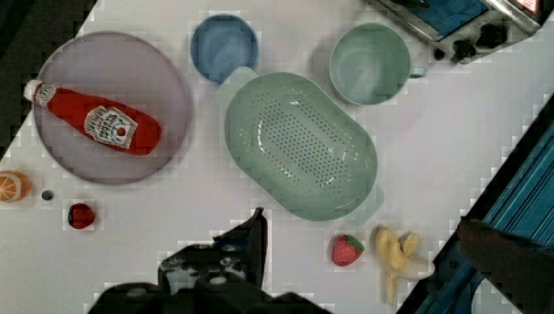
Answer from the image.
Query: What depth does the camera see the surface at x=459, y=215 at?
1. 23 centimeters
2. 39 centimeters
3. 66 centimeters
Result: 3. 66 centimeters
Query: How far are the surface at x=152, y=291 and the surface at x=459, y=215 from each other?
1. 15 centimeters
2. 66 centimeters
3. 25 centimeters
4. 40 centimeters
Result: 2. 66 centimeters
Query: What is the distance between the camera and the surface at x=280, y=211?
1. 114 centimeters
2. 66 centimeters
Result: 2. 66 centimeters
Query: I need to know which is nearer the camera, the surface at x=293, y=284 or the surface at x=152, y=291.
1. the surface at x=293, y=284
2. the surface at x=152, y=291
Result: 2. the surface at x=152, y=291
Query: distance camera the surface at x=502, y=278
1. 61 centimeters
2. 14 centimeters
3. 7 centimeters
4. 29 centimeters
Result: 2. 14 centimeters
